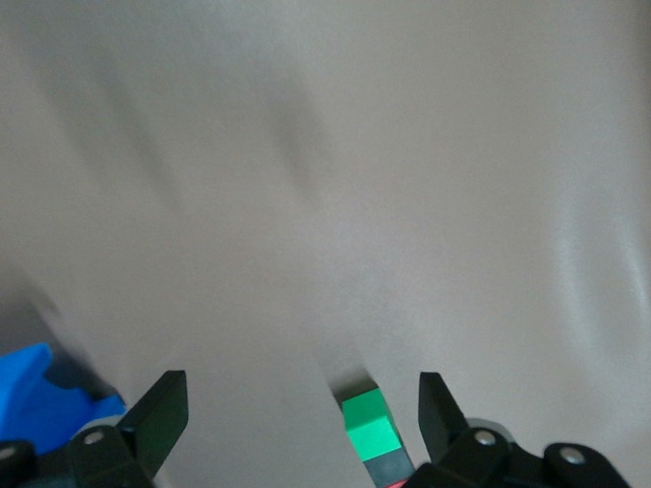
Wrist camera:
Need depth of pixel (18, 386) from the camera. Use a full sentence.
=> From the lens, pixel (18, 386) is about 22.6 cm away.
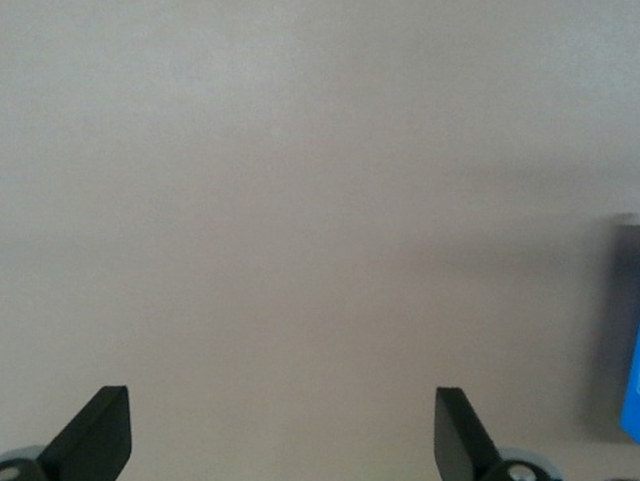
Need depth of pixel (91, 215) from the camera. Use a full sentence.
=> From the lens, pixel (91, 215) is about 62.4 cm away.
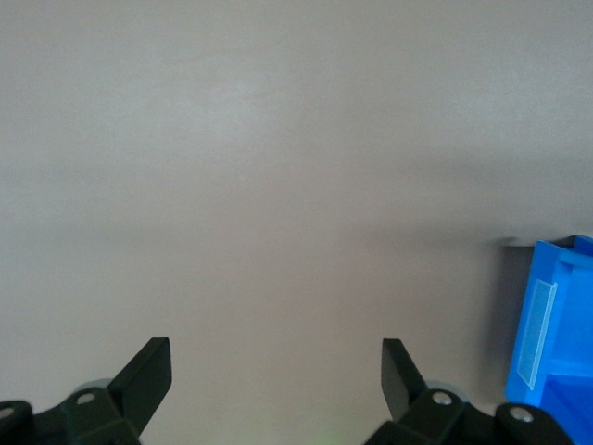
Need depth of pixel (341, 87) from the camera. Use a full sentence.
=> From the lens, pixel (341, 87) is about 48.4 cm away.
